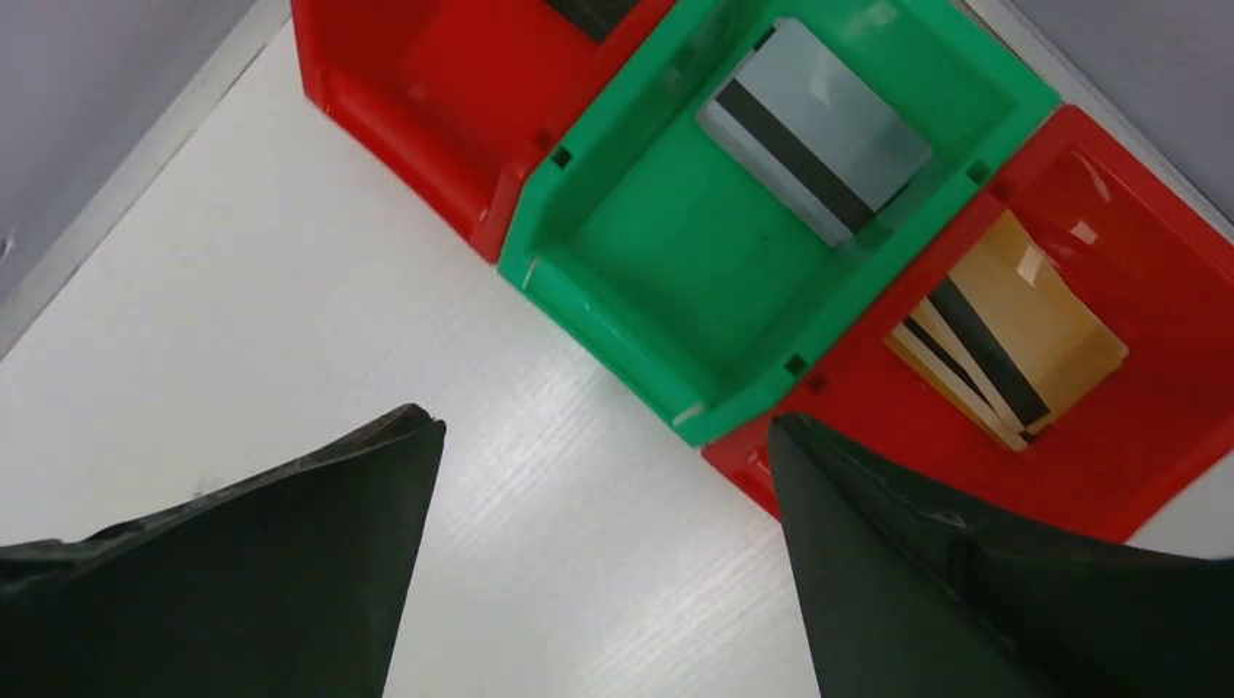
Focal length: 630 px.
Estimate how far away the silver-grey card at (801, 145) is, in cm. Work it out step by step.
Physical size ≈ 5.9 cm
Edge pixels: (764, 185), (862, 81)
Apparent size = √((862 − 764)² + (185 − 81)²) = 143 px
Distance = focal length × physical size ÷ apparent size = 630 × 5.9 ÷ 143 = 26.0 cm
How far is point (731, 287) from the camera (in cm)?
29.8
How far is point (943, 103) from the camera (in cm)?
23.9
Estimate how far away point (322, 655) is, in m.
0.09
